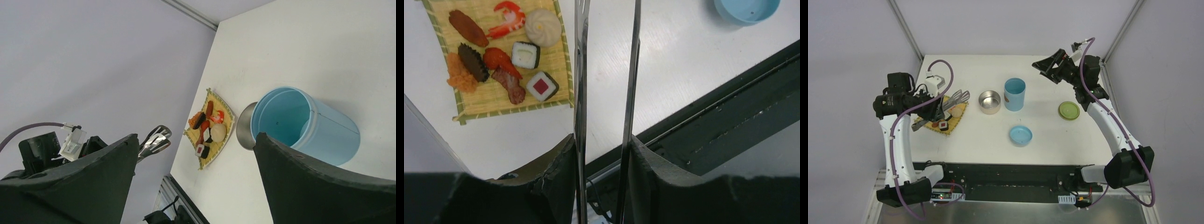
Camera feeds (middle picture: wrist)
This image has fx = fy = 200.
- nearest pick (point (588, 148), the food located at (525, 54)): the food located at (525, 54)
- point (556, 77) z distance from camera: 37.0 cm
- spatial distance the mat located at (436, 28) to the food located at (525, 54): 14.9 cm
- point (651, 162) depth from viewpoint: 9.1 cm
